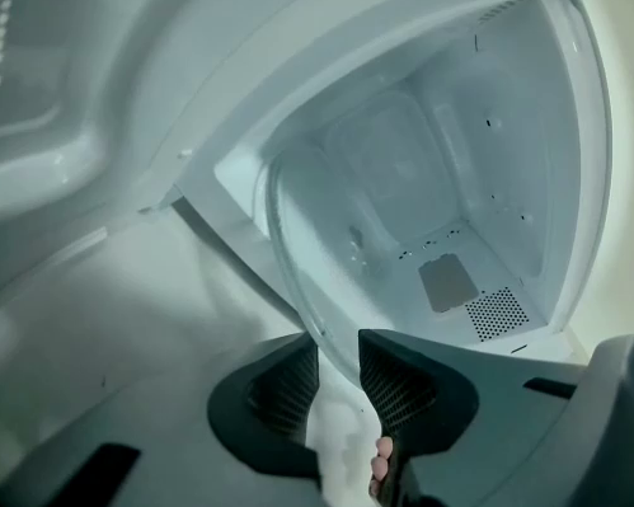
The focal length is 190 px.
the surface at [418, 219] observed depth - 337 millimetres.
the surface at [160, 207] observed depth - 96 millimetres.
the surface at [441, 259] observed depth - 291 millimetres.
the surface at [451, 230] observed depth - 315 millimetres.
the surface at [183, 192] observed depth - 95 millimetres.
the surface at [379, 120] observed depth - 255 millimetres.
